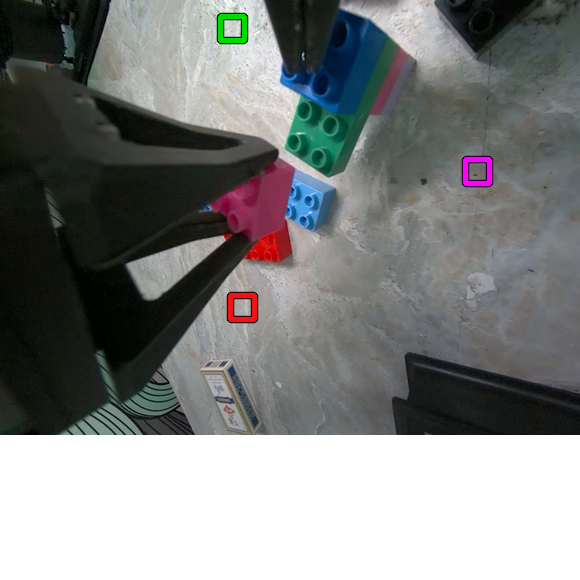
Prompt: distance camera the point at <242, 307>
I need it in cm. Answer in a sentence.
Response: From the viewpoint of this photo, the point at <242, 307> is 30.4 centimetres away.

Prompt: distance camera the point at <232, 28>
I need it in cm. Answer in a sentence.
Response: Measured from the camera, the point at <232, 28> is 21.0 centimetres away.

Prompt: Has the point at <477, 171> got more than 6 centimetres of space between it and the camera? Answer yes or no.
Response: Yes.

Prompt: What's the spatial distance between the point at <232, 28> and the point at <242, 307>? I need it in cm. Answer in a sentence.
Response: Measured point to point, the point at <232, 28> and the point at <242, 307> are 25.9 centimetres apart.

